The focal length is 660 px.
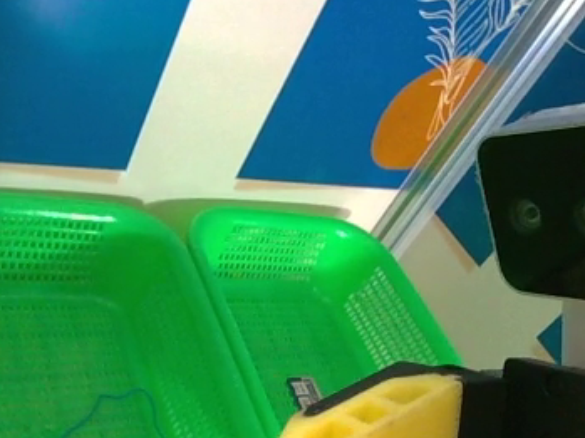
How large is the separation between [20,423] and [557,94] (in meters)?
0.631

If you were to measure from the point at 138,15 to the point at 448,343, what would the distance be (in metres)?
0.444

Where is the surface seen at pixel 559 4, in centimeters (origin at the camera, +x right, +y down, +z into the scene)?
(27.6, -22.1, 70.4)

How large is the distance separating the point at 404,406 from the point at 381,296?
62.9 cm

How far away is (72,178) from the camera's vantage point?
603mm

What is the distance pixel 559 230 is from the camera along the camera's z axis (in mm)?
149

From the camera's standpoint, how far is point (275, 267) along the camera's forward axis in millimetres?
775

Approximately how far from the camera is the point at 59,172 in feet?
1.937

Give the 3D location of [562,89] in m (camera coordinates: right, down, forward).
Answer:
(0.293, -0.139, 0.733)

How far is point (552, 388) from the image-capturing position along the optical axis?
15.4 cm

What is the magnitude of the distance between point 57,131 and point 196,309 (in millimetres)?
191

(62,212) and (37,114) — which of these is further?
(62,212)

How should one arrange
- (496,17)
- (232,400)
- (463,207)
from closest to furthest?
(232,400)
(496,17)
(463,207)

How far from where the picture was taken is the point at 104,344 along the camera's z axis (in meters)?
0.611

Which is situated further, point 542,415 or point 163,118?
point 163,118

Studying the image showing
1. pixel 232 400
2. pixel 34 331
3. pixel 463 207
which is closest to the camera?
pixel 232 400

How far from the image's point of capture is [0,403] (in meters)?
0.522

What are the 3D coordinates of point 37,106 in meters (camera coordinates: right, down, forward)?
(-0.204, -0.089, 0.536)

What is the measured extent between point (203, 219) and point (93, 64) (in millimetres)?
197

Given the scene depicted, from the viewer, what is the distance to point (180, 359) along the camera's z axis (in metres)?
0.579

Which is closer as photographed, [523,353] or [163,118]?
[163,118]

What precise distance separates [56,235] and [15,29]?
0.190 metres

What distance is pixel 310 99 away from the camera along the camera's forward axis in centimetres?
67.3
